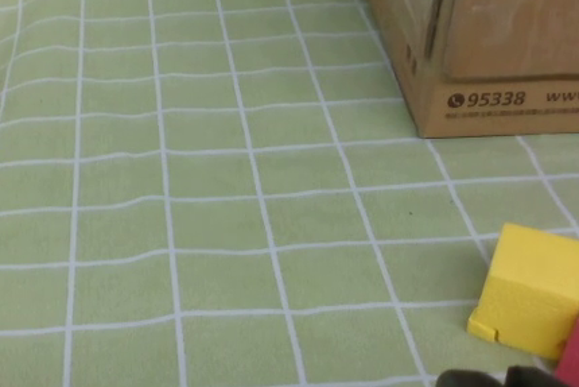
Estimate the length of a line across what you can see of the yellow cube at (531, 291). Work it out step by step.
Actual size ≈ 4.9 cm
Edges: (514, 345), (551, 234)
Size in the image = √((551 − 514)² + (345 − 234)²) = 117 px
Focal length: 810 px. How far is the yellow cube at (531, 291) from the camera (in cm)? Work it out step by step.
Depth = focal length × actual size ÷ size in the image = 810 × 4.9 ÷ 117 = 33.9 cm
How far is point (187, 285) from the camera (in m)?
0.381
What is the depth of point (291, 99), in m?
0.498
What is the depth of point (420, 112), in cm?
45.6
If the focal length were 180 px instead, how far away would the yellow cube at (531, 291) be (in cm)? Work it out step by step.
Depth = focal length × actual size ÷ size in the image = 180 × 4.9 ÷ 117 = 7.5 cm
